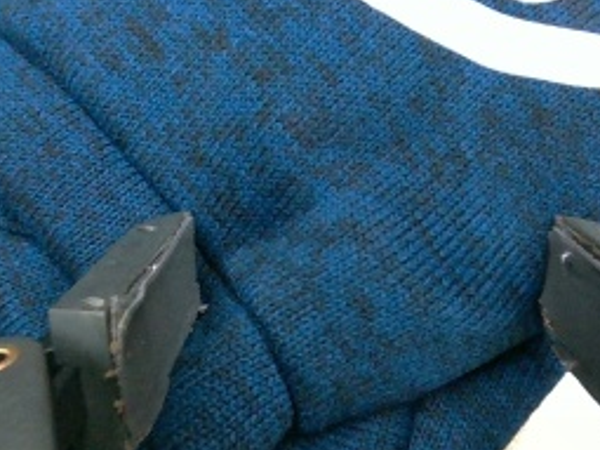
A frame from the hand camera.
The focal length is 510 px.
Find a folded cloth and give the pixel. (297,147)
